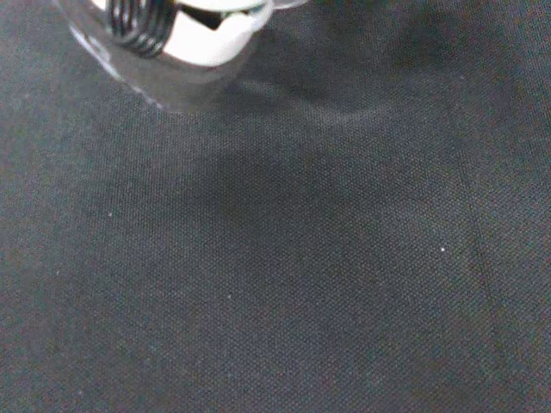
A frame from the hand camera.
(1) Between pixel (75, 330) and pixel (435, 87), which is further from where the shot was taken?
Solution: pixel (435, 87)
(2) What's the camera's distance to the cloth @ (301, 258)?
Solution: ~13.7 cm
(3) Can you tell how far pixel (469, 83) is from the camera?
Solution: ~15.2 cm
